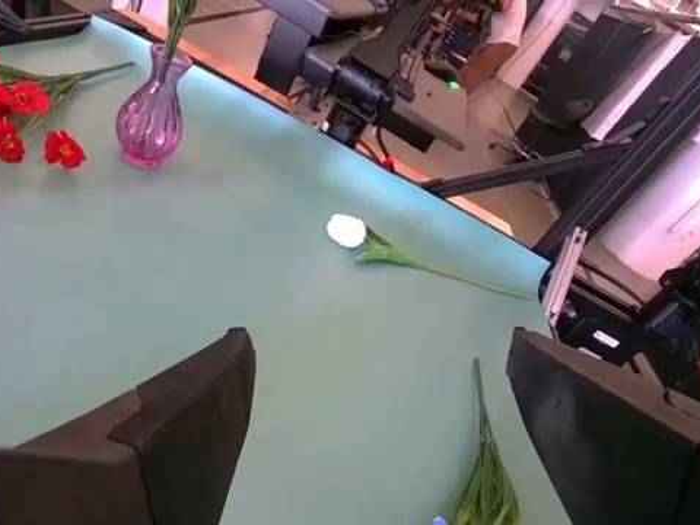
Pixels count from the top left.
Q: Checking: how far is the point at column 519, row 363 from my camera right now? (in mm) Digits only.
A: 103
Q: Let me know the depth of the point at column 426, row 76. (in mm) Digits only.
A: 1236
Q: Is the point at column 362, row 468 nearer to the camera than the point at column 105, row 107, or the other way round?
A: point at column 362, row 468
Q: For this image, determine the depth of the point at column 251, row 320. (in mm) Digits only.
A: 380
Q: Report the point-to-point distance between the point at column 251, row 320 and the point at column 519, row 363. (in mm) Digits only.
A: 302
